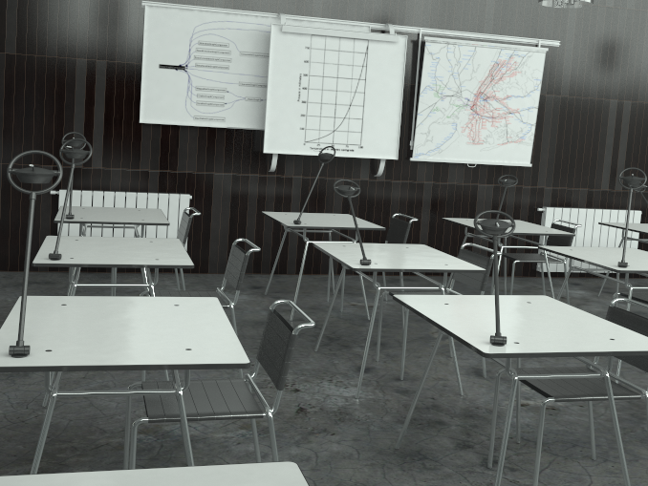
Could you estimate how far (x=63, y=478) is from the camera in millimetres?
1572

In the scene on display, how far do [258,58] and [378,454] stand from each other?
445 cm

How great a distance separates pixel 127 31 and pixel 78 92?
0.64 metres

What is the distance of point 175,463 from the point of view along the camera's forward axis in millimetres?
3326

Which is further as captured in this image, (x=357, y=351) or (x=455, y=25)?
(x=455, y=25)

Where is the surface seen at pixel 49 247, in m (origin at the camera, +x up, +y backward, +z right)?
(-0.02, -4.18, -1.34)

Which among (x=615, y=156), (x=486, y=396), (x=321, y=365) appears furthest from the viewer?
(x=615, y=156)

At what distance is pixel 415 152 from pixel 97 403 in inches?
172

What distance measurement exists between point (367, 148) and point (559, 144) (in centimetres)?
200

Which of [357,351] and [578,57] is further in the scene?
[578,57]

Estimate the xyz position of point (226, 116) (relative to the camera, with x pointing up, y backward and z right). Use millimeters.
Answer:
(1070, -7162, -829)

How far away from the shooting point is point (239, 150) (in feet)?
23.9

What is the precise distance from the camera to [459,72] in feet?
24.6

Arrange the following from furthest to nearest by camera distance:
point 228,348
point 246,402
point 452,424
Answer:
point 452,424, point 246,402, point 228,348

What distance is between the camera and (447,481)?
3.28 meters

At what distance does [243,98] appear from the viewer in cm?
718

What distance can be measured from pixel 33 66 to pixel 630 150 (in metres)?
5.53

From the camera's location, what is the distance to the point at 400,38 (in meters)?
7.25

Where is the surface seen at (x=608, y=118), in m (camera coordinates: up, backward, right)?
(1.20, -8.08, 2.75)

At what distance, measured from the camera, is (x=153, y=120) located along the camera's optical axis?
7.03m

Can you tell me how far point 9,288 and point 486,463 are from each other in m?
4.16

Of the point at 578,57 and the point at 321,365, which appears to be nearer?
the point at 321,365

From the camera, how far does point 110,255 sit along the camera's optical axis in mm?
4048
